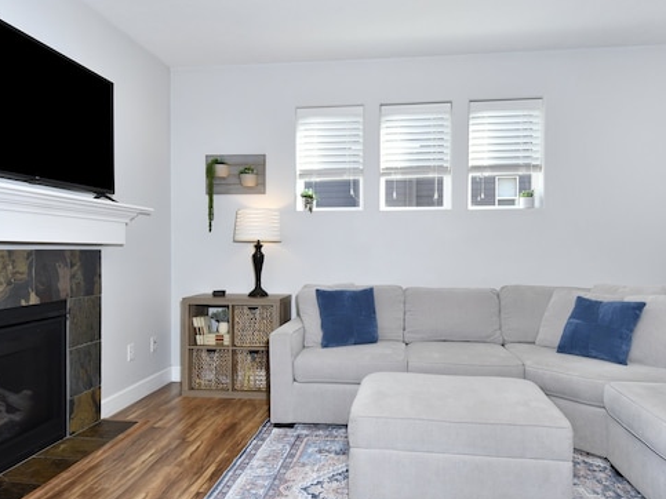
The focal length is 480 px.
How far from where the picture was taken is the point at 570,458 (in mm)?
1830

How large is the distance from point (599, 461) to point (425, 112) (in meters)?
2.67

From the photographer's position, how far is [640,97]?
11.6 ft

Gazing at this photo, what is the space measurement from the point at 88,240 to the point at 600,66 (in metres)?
3.75

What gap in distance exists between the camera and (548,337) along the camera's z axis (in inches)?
124

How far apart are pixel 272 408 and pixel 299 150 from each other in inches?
82.3

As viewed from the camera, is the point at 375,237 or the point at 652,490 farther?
the point at 375,237

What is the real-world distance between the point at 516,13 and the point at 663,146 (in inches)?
62.5

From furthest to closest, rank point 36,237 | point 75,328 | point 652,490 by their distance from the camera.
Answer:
point 75,328 > point 36,237 > point 652,490

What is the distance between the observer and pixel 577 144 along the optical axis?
360 cm

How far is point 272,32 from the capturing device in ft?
10.9

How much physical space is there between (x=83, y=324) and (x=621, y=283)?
12.4 feet

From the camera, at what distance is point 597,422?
8.10 ft

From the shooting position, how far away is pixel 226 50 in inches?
145

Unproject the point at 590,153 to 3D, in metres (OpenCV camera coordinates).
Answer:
(1.97, -0.73, 3.59)

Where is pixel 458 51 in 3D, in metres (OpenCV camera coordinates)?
(0.97, -1.53, 3.66)

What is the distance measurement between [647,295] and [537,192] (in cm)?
117

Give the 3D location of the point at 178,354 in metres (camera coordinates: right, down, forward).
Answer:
(-1.32, 0.90, 4.12)

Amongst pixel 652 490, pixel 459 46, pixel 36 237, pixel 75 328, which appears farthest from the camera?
pixel 459 46

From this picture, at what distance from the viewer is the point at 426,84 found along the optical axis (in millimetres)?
3783

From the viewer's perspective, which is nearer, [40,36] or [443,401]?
[443,401]

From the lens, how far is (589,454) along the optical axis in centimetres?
254

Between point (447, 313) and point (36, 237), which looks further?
point (447, 313)
